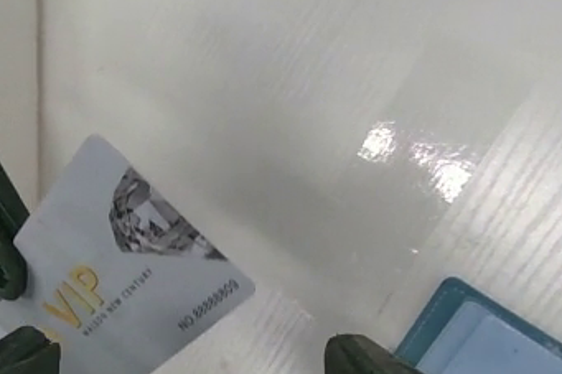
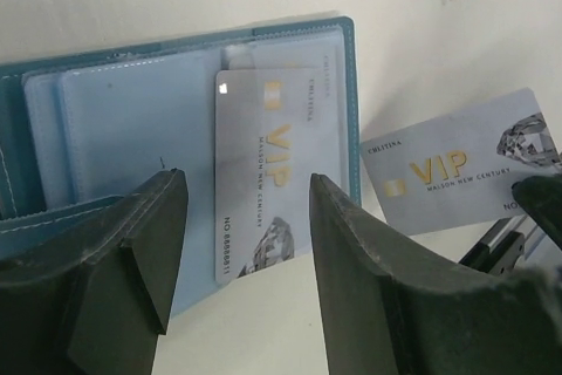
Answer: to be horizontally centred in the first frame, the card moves right.
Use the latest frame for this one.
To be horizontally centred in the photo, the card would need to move left.
